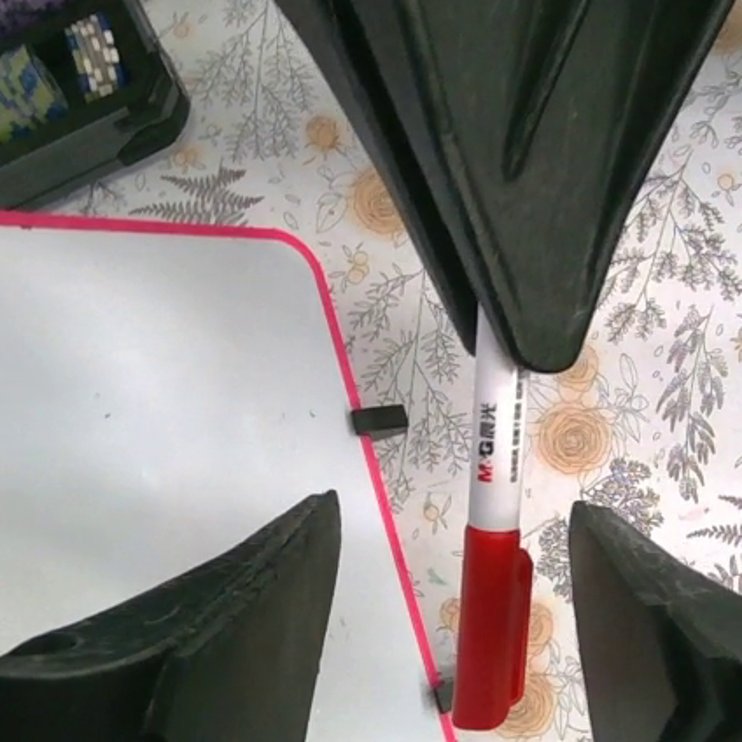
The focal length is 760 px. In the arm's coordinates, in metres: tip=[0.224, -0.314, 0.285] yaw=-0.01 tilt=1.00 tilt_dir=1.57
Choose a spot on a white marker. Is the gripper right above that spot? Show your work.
White marker: pixel (496, 459)
Spot straight below the gripper: (447, 522)
Error right in the picture ~ 0.010 m
Error up in the picture ~ 0.011 m
Picture right, in the arm's axes = (cos(yaw), sin(yaw)) = (cos(-0.01), sin(-0.01)) = (1.000, -0.010)
Picture up, in the arm's axes = (-sin(yaw), cos(yaw)) = (0.010, 1.000)
Move = error right * picture right + error up * picture up = 0.010 * (1.000, -0.010) + 0.011 * (0.010, 1.000) = (0.010, 0.011) m
Target = tip + move = (0.224, -0.314) + (0.010, 0.011) = (0.234, -0.303) m
Length of the move = sqrt(0.010**2 + 0.011**2) = 0.015 m
Lined up (within 0.02 m)? 0.015 < 0.02, so yes
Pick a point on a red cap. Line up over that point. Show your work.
Red cap: pixel (492, 632)
Spot straight below the gripper: (447, 522)
Error right in the picture ~ 0.009 m
Error up in the picture ~ -0.022 m
Picture right, in the arm's axes = (cos(yaw), sin(yaw)) = (cos(-0.01), sin(-0.01)) = (1.000, -0.010)
Picture up, in the arm's axes = (-sin(yaw), cos(yaw)) = (0.010, 1.000)
Move = error right * picture right + error up * picture up = 0.009 * (1.000, -0.010) + (-0.022) * (0.010, 1.000) = (0.009, -0.022) m
Target = tip + move = (0.224, -0.314) + (0.009, -0.022) = (0.233, -0.336) m
Length of the move = sqrt(0.009**2 + (-0.022)**2) = 0.024 m
Lined up to begin with (within 0.02 m)? 0.024 >= 0.02, so no
